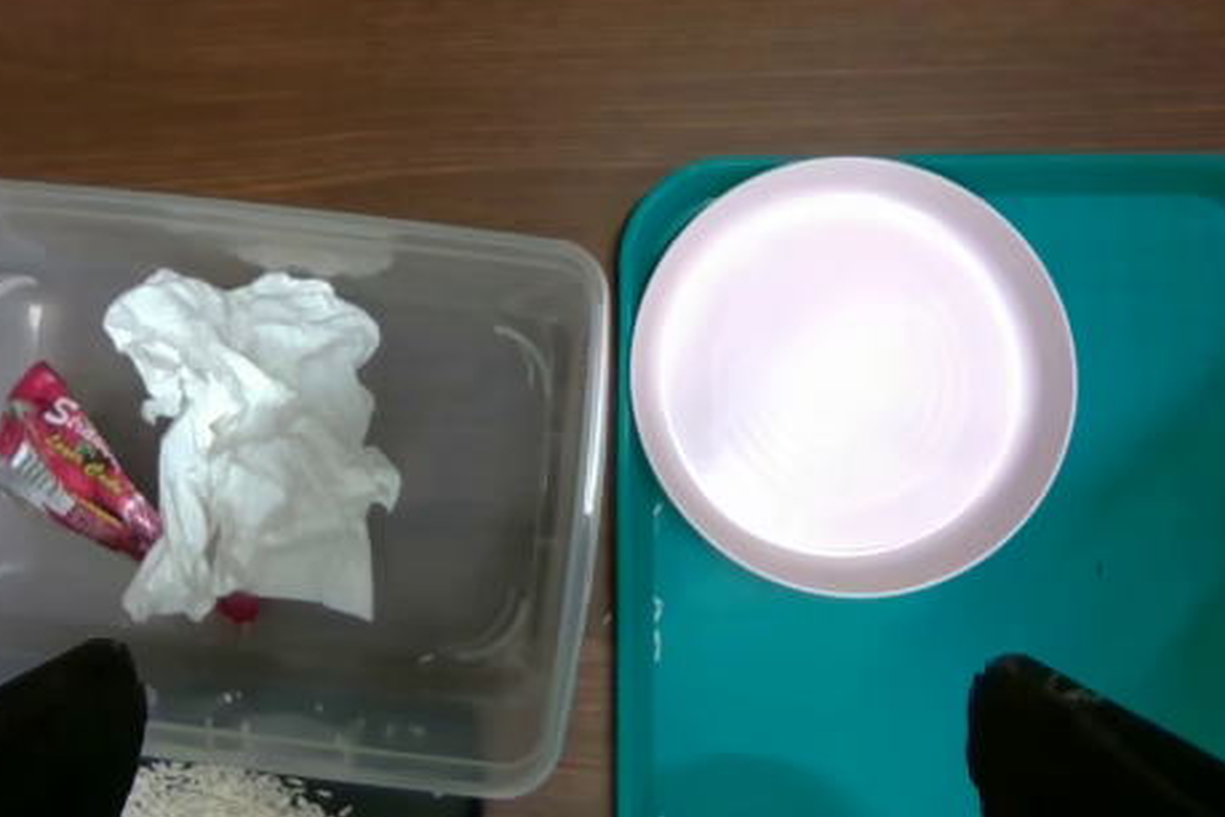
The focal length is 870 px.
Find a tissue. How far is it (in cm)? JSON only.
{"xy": [246, 353], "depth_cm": 34.8}
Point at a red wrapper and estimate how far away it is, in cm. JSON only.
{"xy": [57, 471], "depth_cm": 35.2}
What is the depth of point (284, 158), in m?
0.41
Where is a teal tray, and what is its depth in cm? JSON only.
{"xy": [791, 711], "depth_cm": 37.2}
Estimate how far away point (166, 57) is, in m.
0.42
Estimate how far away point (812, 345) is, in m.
0.39
